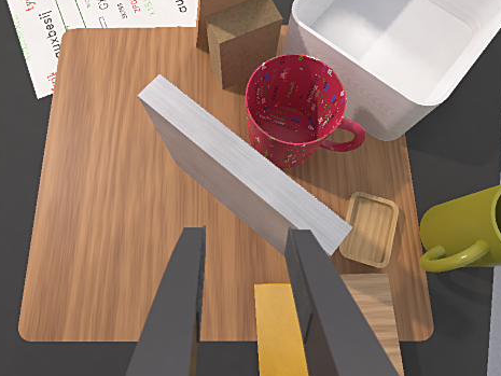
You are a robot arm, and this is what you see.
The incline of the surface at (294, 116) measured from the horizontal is 1°.
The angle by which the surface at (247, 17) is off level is 0°.
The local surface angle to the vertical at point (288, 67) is 4°.
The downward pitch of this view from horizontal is 76°.
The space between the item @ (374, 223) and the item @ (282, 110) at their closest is 2 inches.
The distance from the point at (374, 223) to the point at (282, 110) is 6 inches.
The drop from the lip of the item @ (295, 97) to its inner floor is 4 inches.
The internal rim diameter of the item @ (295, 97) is 3 inches.
